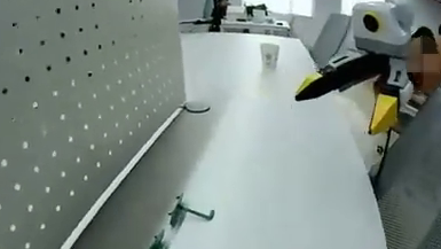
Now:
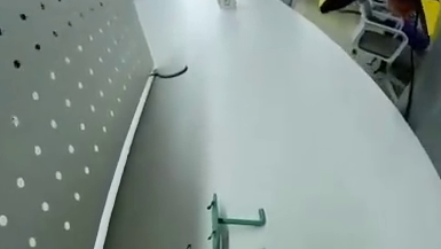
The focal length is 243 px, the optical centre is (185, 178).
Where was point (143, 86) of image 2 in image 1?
[169, 115]
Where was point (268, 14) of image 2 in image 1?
[298, 79]
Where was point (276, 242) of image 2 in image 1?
[214, 232]
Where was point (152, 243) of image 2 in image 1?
[135, 211]
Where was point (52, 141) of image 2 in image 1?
[95, 124]
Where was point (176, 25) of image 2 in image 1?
[219, 71]
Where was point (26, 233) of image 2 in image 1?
[62, 166]
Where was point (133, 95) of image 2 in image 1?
[160, 117]
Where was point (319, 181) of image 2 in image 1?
[264, 205]
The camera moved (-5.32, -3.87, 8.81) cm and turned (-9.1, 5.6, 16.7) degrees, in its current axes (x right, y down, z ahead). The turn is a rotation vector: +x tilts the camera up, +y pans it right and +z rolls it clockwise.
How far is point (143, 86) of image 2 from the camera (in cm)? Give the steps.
Match in image 1: (169, 115)
Lens distortion: too large to triangulate
Depth by eye ≈ 33.2 cm
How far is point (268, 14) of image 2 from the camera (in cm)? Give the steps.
Match in image 1: (298, 79)
Lens distortion: too large to triangulate
Depth by eye ≈ 51.6 cm
